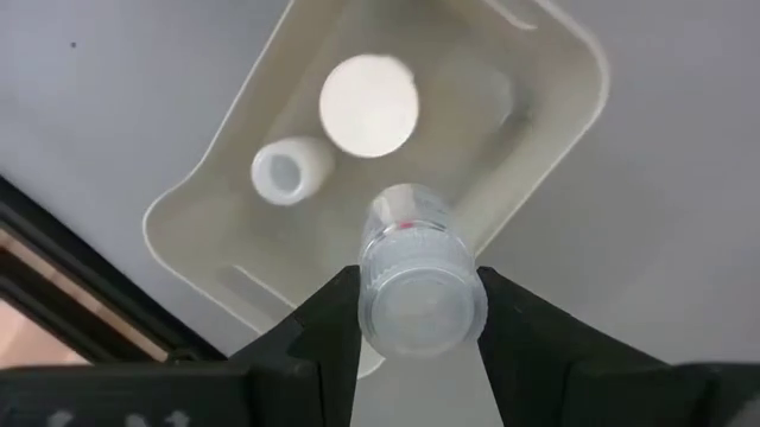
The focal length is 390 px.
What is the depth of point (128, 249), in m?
0.294
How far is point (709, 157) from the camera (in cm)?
22.9
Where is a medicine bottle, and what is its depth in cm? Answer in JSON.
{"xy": [418, 285], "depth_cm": 9.7}
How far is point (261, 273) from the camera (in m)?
0.238
